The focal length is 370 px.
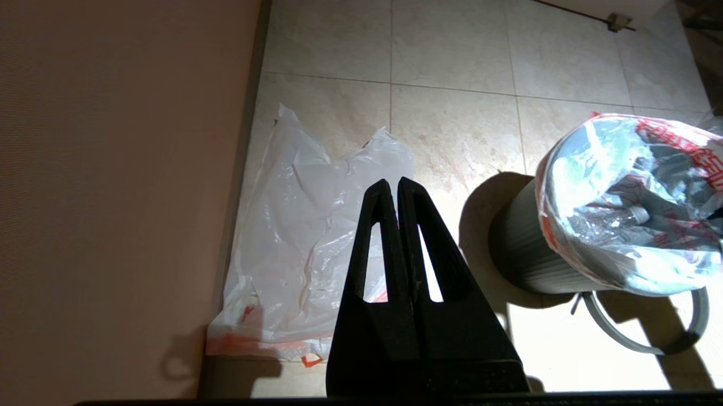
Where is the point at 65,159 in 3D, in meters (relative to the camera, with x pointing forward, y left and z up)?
(0.231, 0.184, 0.031)

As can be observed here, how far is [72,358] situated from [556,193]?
525 mm

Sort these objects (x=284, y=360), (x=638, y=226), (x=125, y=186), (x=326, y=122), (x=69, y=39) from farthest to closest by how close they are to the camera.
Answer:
(x=326, y=122)
(x=284, y=360)
(x=638, y=226)
(x=125, y=186)
(x=69, y=39)

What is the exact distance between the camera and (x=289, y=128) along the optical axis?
623 millimetres

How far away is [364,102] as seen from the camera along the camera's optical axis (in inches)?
32.68

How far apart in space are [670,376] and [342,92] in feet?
2.868

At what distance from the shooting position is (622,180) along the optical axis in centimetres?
51.4

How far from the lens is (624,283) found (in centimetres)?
44.9

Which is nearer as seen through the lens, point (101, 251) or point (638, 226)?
point (101, 251)

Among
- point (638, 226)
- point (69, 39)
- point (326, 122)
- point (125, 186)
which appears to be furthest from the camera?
point (326, 122)

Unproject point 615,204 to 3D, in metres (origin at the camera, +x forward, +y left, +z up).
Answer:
(0.506, -0.356, 0.007)

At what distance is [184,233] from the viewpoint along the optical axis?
432 millimetres

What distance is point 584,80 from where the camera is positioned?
92.4 cm

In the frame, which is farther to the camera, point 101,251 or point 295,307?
point 295,307

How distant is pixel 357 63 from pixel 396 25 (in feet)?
0.537

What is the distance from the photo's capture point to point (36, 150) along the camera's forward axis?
210 mm

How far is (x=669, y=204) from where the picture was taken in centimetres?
49.7

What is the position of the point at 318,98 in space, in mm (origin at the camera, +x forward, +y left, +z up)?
(815, 90, 246)

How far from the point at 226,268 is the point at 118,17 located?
1.277 ft

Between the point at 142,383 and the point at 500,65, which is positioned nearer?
the point at 142,383

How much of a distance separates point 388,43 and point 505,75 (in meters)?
0.299

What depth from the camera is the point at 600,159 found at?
514 mm

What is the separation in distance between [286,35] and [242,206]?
455mm
